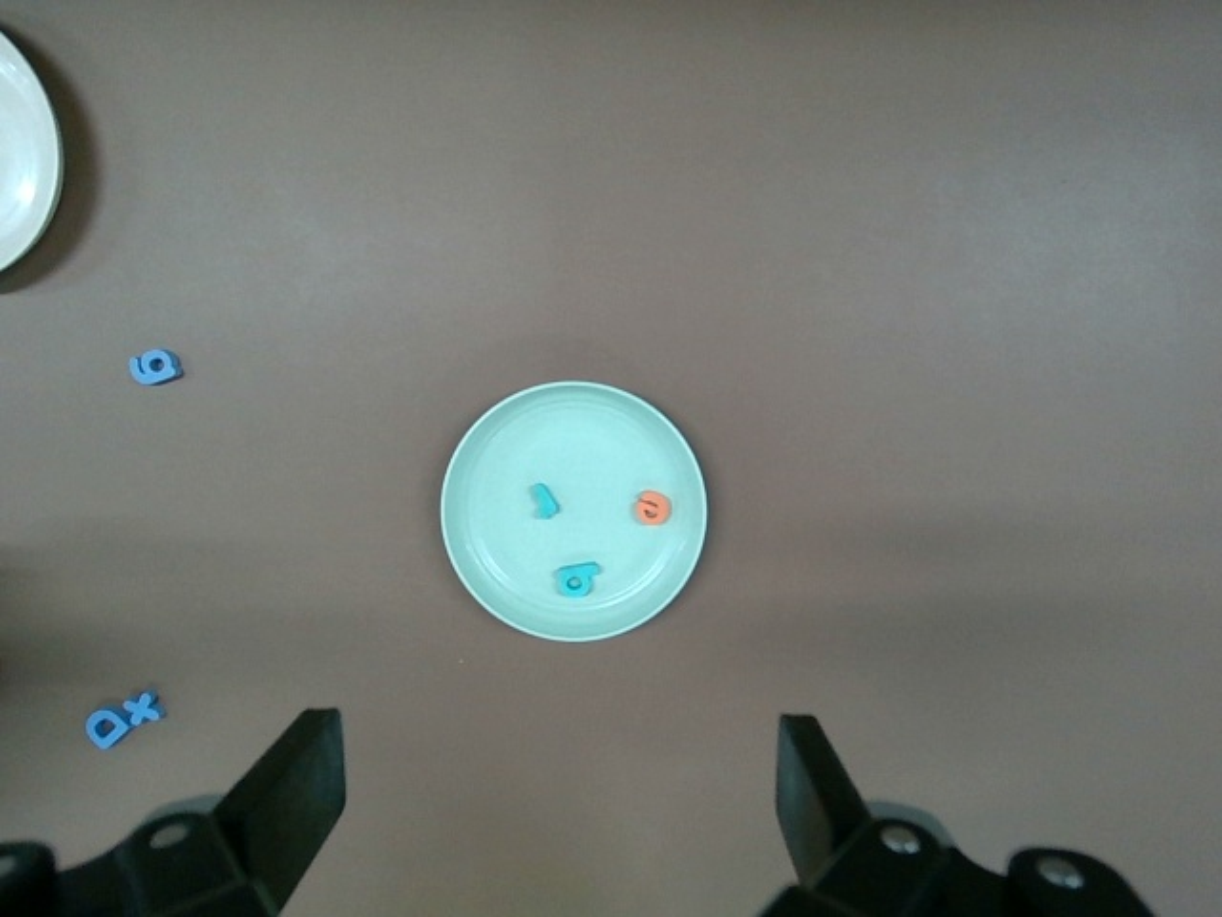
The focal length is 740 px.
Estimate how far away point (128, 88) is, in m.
0.537
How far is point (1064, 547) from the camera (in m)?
0.577
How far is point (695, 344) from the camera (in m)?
0.559
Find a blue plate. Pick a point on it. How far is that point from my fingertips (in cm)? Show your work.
Where the fingertips would meet: pixel (567, 730), depth: about 16.4 cm
Blue plate: pixel (558, 545), depth: about 57.6 cm
Ahead = object depth - fingertip depth = 57.6 - 16.4 = 41.2 cm
Right of the fingertips: about -3.4 cm
Down from the fingertips: about 0.6 cm
Straight-line distance = sqrt(ahead^2 + right^2 + down^2) = sqrt(41.2^2 + (-3.4)^2 + 0.6^2) = 41.3 cm
